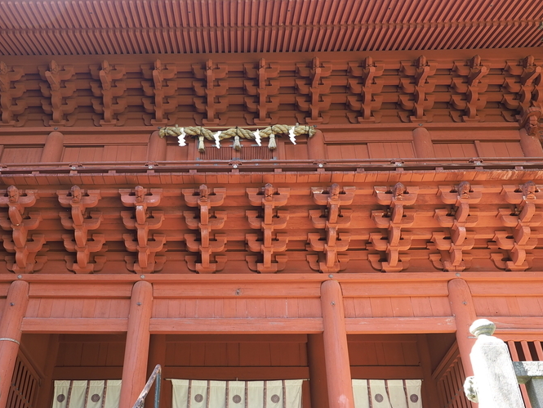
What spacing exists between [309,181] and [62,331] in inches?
168

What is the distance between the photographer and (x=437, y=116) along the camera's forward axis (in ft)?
37.9

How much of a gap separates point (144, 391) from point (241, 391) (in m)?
6.46

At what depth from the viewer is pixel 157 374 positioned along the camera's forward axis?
556 cm

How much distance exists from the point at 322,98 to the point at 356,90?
62cm

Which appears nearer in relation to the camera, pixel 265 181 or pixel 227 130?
pixel 265 181

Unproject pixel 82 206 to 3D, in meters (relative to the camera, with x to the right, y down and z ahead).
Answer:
(-2.79, 0.04, 8.77)

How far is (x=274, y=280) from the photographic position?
9388mm

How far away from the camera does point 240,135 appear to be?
10913 millimetres

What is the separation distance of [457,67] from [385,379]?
5.73 m

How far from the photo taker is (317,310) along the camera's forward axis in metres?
9.24

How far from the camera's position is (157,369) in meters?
5.51

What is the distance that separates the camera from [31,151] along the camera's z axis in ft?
35.4

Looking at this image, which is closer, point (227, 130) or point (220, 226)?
point (220, 226)

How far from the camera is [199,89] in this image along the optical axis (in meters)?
10.9

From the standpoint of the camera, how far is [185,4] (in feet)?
31.6

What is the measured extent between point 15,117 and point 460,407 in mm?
9232

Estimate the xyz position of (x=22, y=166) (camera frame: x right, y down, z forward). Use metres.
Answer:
(-3.93, -0.59, 9.26)

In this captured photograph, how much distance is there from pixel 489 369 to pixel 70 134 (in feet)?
27.1

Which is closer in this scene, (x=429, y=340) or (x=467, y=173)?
(x=467, y=173)

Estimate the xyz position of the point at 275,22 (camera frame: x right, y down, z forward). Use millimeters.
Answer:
(58, -3006, 10107)
